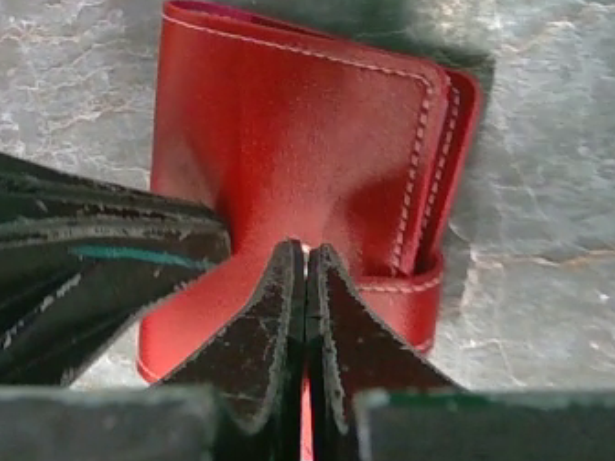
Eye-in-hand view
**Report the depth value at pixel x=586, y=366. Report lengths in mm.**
163 mm

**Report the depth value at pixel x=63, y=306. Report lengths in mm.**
150 mm

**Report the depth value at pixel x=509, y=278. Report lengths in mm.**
165 mm

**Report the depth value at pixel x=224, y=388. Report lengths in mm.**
80 mm

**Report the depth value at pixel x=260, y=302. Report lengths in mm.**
111 mm

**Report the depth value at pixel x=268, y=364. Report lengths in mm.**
88 mm

